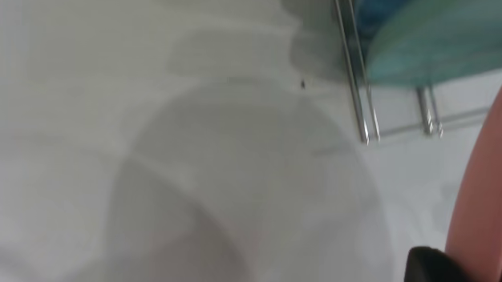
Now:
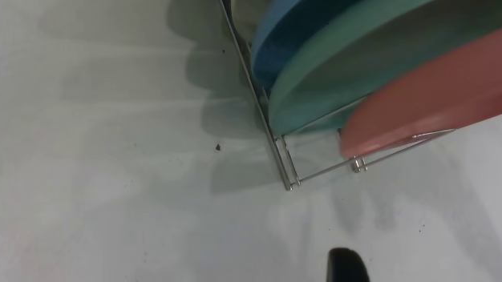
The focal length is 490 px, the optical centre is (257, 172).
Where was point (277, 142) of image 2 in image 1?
[362, 91]
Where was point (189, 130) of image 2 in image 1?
[277, 61]
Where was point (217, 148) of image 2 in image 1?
[301, 85]
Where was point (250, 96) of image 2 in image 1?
[339, 36]
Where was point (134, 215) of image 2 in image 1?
[215, 142]
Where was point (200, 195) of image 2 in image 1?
[280, 133]
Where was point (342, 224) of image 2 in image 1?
[409, 189]
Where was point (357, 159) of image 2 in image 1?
[432, 122]
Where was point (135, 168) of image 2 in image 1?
[222, 92]
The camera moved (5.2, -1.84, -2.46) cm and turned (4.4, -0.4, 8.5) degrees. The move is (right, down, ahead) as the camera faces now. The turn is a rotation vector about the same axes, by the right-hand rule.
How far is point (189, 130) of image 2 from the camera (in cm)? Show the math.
In image 1: (277, 61)
Lens distortion: small
Without the rotation = (277, 61) rotated by (-4.4, 0.4, -8.5) degrees = (266, 98)
Disparity in x = 266 - 189 = 77 px
Pixels from centre = 266 - 257 = 9 px
Depth = (focal length * move right - pixels from centre * move ahead) / disparity = (490 * 5.2 - 9 * (-2.46)) / 77 = (2548 - (-22.14)) / 77 = 2570.14 / 77 = 33.4 cm
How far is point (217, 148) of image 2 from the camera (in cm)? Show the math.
In image 1: (301, 85)
Lens distortion: small
Without the rotation = (301, 85) rotated by (-4.4, 0.4, -8.5) degrees = (293, 117)
Disparity in x = 293 - 217 = 76 px
Pixels from centre = 293 - 257 = 36 px
Depth = (focal length * move right - pixels from centre * move ahead) / disparity = (490 * 5.2 - 36 * (-2.46)) / 76 = (2548 - (-88.56)) / 76 = 2636.56 / 76 = 34.7 cm
